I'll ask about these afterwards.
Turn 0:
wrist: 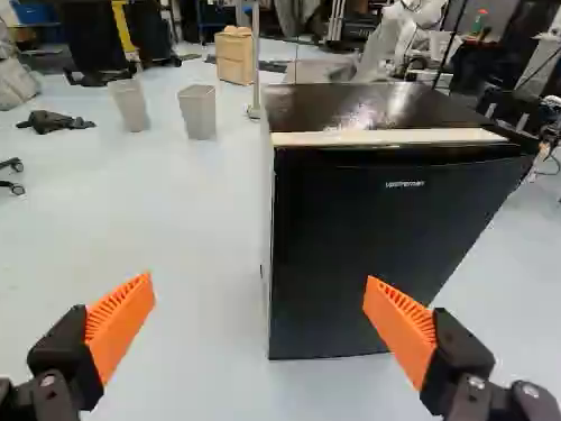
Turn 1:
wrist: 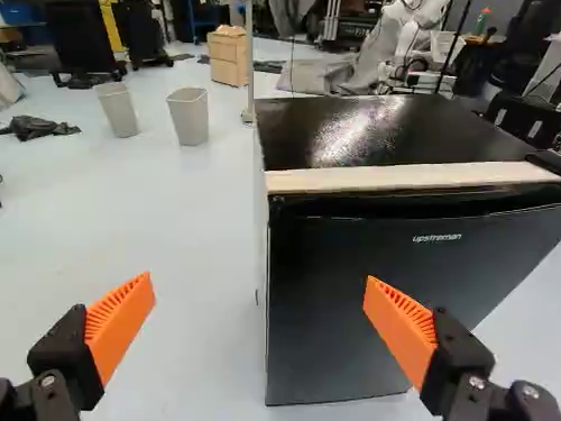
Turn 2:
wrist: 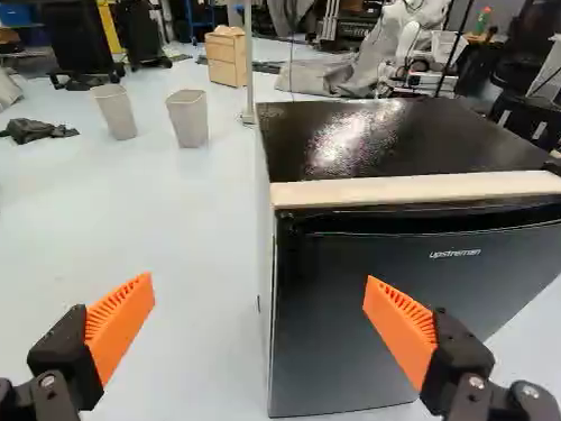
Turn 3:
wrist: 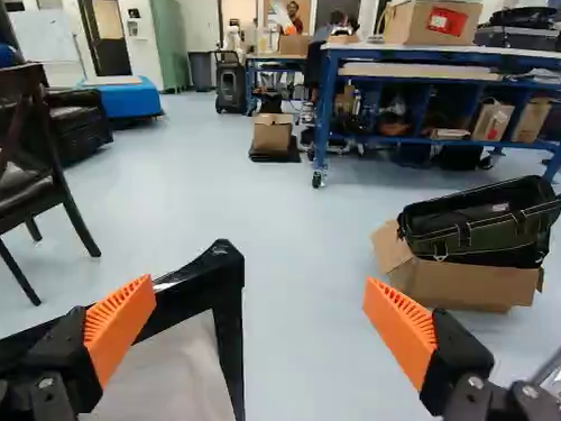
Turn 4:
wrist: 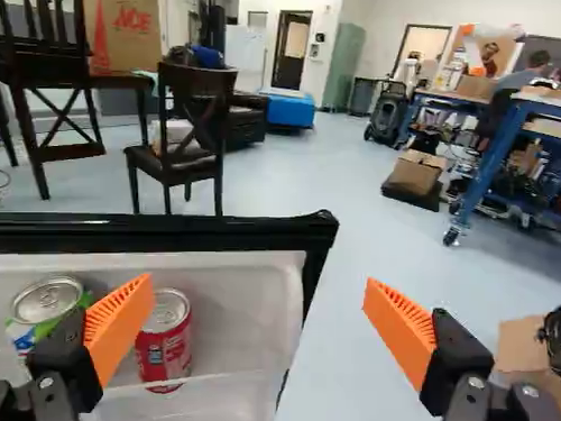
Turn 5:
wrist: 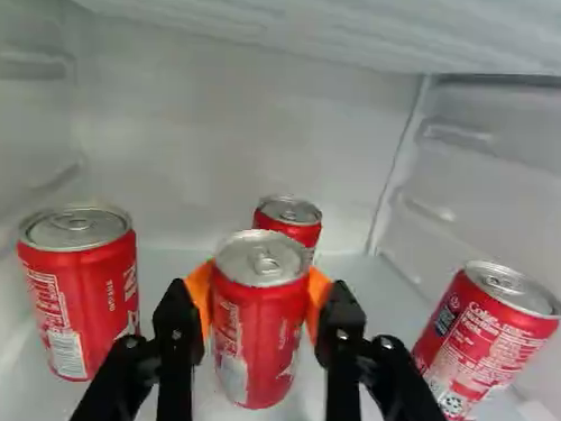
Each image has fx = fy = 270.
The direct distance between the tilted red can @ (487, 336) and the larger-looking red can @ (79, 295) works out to 9.2 inches.
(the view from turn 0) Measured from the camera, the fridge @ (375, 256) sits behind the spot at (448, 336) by 19.7 inches.
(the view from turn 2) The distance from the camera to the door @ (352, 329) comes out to 18.6 inches.
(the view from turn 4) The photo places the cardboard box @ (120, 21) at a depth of 76.1 inches.
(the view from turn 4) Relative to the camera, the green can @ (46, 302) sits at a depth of 8.2 inches.
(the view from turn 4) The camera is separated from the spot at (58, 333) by 4.0 inches.
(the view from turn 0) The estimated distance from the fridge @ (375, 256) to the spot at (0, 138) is 133.4 inches.
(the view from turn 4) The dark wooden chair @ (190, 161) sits 55.9 inches from the camera.
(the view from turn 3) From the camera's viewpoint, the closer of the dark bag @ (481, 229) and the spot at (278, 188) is the dark bag @ (481, 229).
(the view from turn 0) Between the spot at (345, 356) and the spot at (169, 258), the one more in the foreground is the spot at (345, 356).
